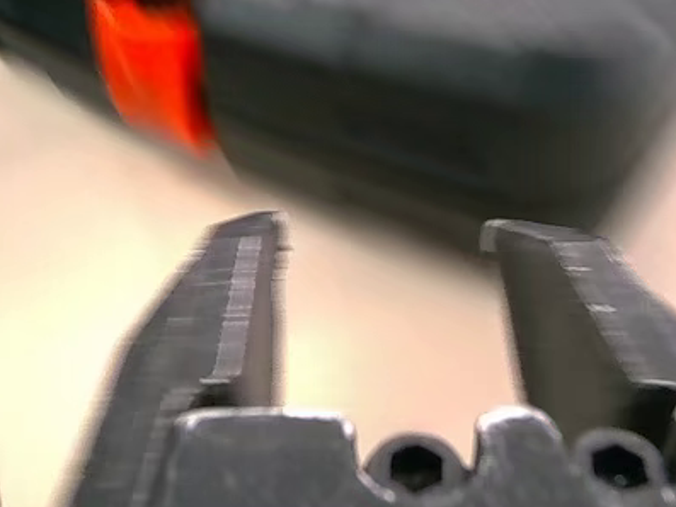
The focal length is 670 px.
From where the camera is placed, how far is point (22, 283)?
18.1 centimetres

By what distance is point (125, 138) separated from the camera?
212 mm

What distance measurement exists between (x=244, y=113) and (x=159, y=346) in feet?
0.34

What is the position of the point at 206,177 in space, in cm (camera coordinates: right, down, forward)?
(-3.9, -2.3, 19.8)

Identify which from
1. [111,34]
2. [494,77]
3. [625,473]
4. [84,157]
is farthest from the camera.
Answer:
[84,157]

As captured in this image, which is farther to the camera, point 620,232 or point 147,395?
point 620,232

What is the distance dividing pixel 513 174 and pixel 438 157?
0.054 ft

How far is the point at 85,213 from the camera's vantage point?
0.19 metres

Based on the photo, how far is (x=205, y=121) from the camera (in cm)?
17.4

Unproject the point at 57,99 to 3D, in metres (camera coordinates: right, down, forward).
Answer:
(-0.096, -0.053, 0.227)

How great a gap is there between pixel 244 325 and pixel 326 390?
8.8 centimetres

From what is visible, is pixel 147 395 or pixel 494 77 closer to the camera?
pixel 147 395

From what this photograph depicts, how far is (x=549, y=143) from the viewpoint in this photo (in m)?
0.13

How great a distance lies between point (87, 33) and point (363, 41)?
8.5 cm

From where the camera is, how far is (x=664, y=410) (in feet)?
0.22

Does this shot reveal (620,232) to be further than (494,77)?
Yes

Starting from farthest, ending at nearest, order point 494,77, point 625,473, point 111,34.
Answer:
point 111,34 > point 494,77 > point 625,473

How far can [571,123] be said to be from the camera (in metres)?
0.13

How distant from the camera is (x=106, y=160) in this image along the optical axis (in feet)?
0.68

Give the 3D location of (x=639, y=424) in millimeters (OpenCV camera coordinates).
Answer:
(30, 17, 66)

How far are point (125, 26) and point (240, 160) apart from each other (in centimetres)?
4.5

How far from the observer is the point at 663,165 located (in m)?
0.19

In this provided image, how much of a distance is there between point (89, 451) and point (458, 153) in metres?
0.10
